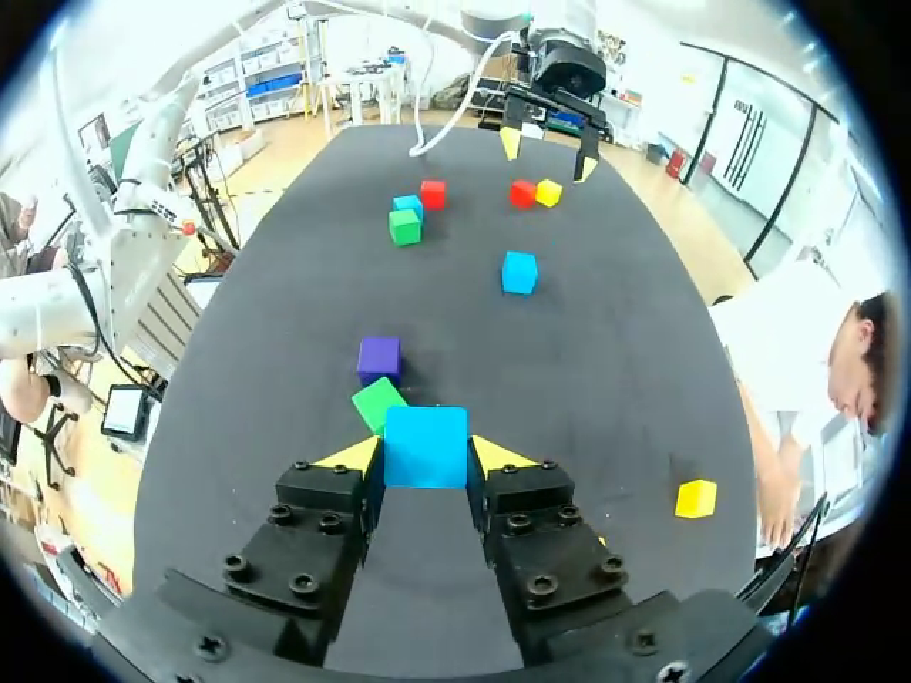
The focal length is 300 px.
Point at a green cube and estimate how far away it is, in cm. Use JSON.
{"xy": [375, 399], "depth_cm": 19.9}
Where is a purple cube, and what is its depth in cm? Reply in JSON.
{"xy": [380, 352], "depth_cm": 21.9}
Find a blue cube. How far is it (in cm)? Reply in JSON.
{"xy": [424, 441], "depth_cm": 9.6}
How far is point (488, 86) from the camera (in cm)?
258.7
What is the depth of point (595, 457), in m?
0.20
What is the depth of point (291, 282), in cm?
29.7
